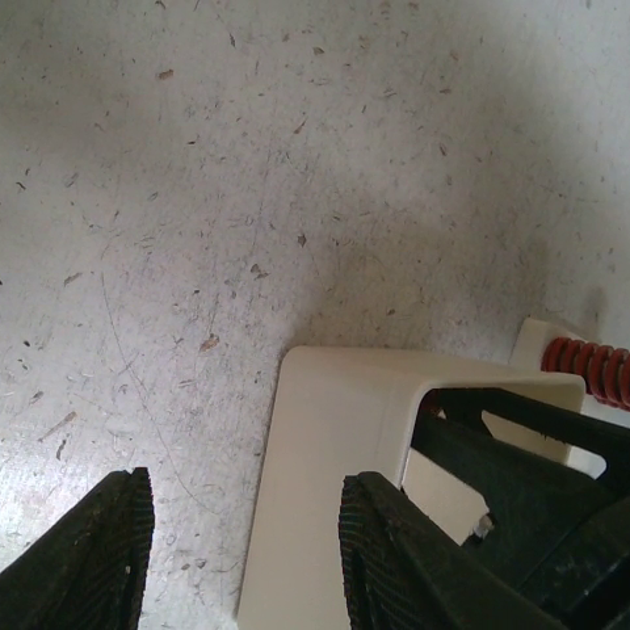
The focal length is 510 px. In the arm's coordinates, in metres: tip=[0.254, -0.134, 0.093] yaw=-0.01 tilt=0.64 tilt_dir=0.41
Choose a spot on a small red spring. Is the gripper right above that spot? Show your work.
Small red spring: pixel (617, 374)
Going straight down, the gripper lands at: (100, 379)
Gap right in the image ~ 0.255 m
Gap up in the image ~ -0.031 m
Image right, in the arm's axes = (cos(yaw), sin(yaw)) = (cos(-0.01), sin(-0.01)) = (1.000, -0.010)
Image up, in the arm's axes = (-sin(yaw), cos(yaw)) = (0.010, 1.000)
Move = gap right * image right + gap up * image up = 0.255 * (1.000, -0.010) + (-0.031) * (0.010, 1.000) = (0.255, -0.034) m
New position = tip + move = (0.254, -0.134) + (0.255, -0.034) = (0.509, -0.168) m
Distance to move = sqrt(0.255**2 + (-0.034)**2) = 0.257 m
Lined up (within 0.02 m)? 0.257 >= 0.02, so no
